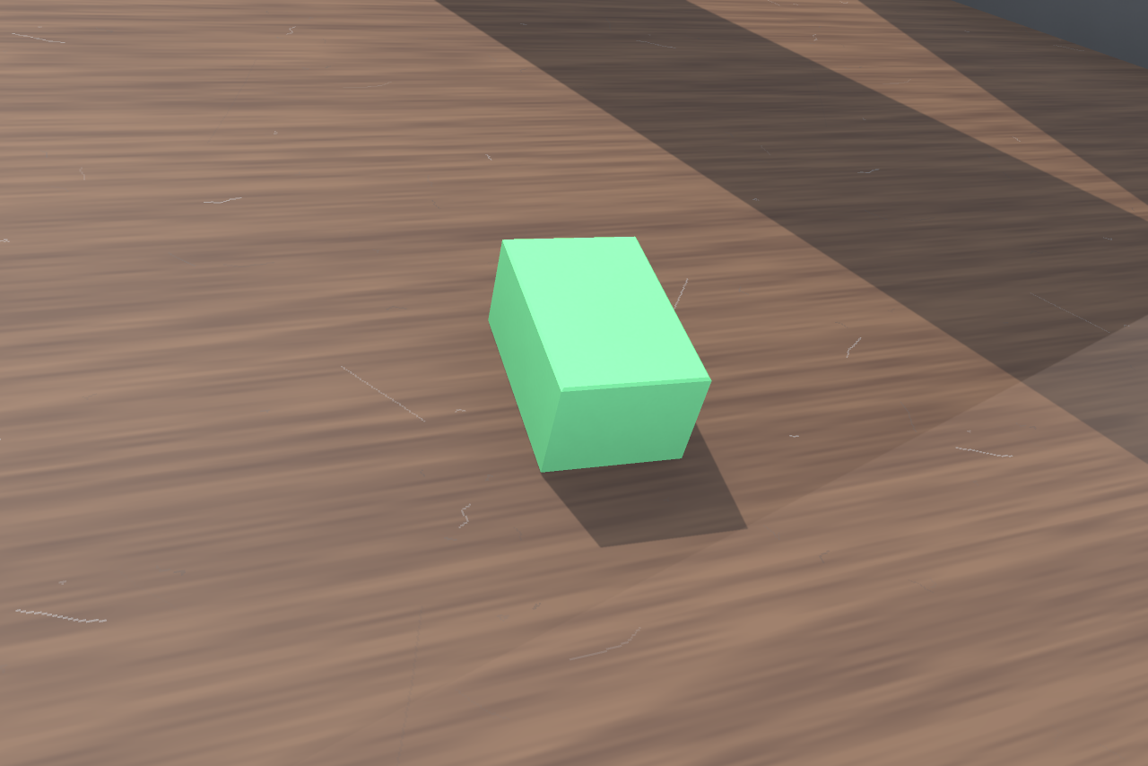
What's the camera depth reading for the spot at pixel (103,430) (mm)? 192 mm.
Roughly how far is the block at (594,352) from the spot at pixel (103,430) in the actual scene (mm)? 91 mm.
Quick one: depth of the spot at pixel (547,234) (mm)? 263 mm.
